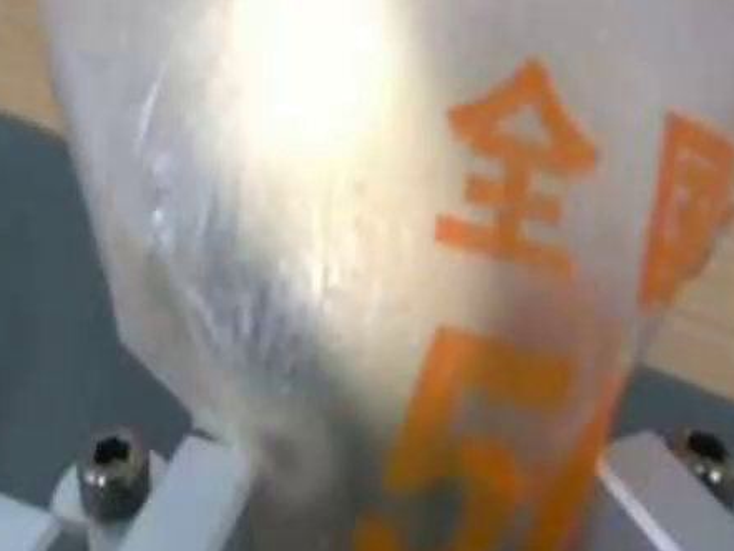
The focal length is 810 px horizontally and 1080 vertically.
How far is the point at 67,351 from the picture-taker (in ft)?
0.798

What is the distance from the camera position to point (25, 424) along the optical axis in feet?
0.750

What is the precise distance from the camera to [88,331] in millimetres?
248

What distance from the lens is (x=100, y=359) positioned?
0.802 feet

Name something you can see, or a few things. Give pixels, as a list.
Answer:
- small clear bag (409,175)

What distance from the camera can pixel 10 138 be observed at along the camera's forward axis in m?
0.281

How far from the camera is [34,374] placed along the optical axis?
23.7cm

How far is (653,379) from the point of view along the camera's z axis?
11.26 inches
